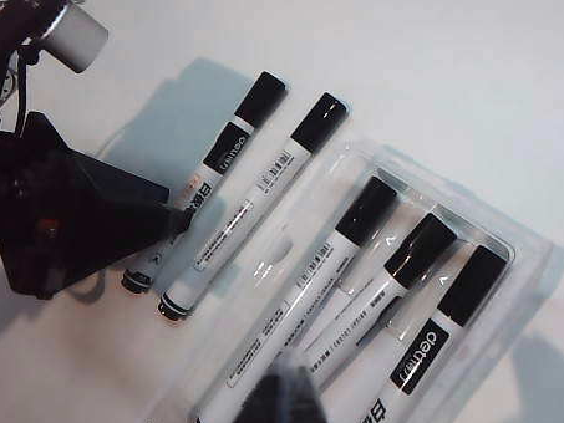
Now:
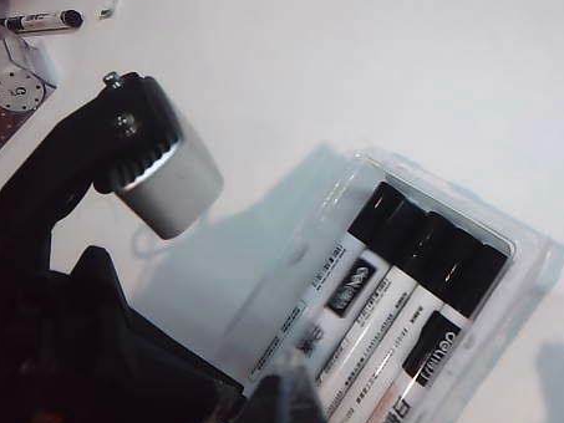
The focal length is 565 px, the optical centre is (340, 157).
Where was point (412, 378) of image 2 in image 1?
[399, 388]
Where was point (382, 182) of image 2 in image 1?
[373, 176]
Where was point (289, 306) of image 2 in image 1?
[272, 308]
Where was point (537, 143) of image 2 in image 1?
[534, 137]
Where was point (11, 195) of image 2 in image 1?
moved
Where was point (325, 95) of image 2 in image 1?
[309, 85]
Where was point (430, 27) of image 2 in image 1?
[420, 15]
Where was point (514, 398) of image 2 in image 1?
[512, 410]
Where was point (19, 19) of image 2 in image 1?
out of view
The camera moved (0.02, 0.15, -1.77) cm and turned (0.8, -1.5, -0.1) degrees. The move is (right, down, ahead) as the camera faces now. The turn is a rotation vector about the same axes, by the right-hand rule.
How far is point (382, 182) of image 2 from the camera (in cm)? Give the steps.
Match in image 1: (373, 176)
Lens distortion: small
Without the rotation = (373, 176) rotated by (-0.8, 1.5, 0.1) degrees = (388, 184)
Shift in x = 388 - 382 = 6 px, too small to triangulate
Estimated depth: about 28.3 cm
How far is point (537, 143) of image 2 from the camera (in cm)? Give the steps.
Match in image 1: (534, 137)
Lens distortion: small
Without the rotation = (534, 137) rotated by (-0.8, 1.5, 0.1) degrees = (551, 145)
Shift in x = 551 - 537 = 14 px
Pixels from centre = 551 - 340 = 211 px
Depth = (focal length * move right - pixels from centre * move ahead) / shift = (565 * 0.02 - 211 * (-1.77)) / 14 = (11.3 - (-373.47)) / 14 = 384.77 / 14 = 27.5 cm
